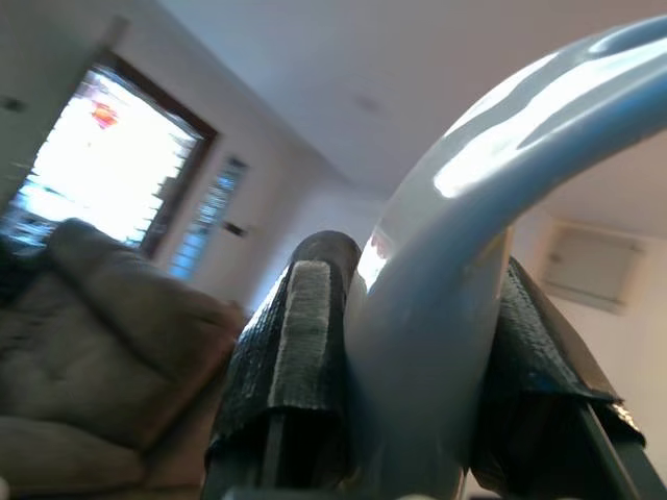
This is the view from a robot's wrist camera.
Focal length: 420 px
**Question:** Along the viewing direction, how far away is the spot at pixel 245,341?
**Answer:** approx. 62 mm

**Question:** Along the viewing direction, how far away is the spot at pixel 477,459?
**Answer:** approx. 63 mm

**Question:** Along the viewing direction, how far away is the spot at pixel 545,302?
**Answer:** approx. 65 mm

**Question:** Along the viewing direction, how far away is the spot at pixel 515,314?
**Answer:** approx. 62 mm

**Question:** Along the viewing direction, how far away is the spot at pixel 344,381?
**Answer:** approx. 58 mm

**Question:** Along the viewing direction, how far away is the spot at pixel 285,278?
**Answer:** approx. 69 mm

